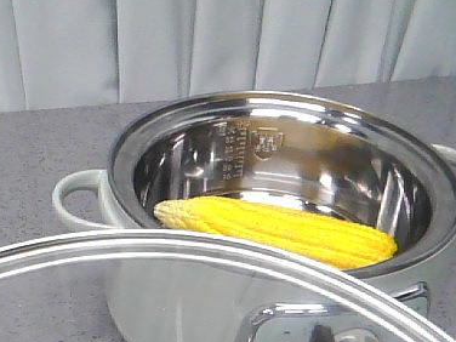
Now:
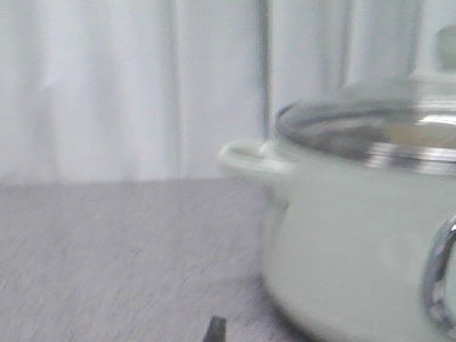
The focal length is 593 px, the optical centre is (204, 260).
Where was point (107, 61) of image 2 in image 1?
out of view
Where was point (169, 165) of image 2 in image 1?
[11, 97]
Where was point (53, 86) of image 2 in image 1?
out of view
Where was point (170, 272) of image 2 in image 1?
hidden
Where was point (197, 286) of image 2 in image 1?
[43, 287]
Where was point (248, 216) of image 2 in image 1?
hidden
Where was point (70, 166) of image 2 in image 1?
out of view
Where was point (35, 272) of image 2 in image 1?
out of view
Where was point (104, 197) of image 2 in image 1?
out of view
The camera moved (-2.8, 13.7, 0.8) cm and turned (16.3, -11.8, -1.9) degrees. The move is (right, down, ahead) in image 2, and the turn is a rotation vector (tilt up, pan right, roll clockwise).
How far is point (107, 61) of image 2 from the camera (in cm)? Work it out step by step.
Same point in image 1: out of view, so can't triangulate
Estimated depth ≈ 71.3 cm
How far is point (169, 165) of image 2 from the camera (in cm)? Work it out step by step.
Same point in image 1: (11, 97)
Lens distortion: small
Corrected for the turn = (11, 97) rotated by (-16.3, 11.8, 1.9) degrees = (147, 269)
Parallax in y = 269 - 165 = 104 px
Pixels from centre = 269 - 260 = 9 px
Depth = (focal length · move down - pixels from centre · move ahead) / parallax = (593 · 13.7 - 9 · 0.8) / 104 = (8124.1 - 7.2) / 104 = 8116.9 / 104 = 78.0 cm
